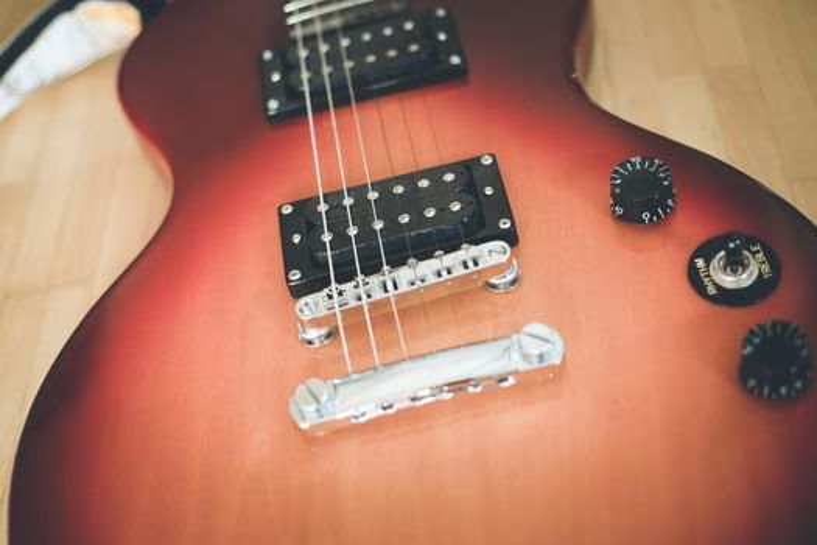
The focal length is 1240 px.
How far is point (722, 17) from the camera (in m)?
0.644
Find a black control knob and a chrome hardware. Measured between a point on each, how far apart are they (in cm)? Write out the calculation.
Black control knob: at (775, 360), depth ~ 41.6 cm
Chrome hardware: at (427, 379), depth ~ 43.6 cm
Offset in the image plane ~ 11.7 cm
Depth offset = 43.6 - 41.6 = 2.0 cm
Total distance = sqrt(offset in the image plane**2 + depth offset**2) = sqrt(11.7**2 + 2.0**2) = 11.9 cm
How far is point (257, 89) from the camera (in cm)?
57.0
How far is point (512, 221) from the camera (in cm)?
47.9
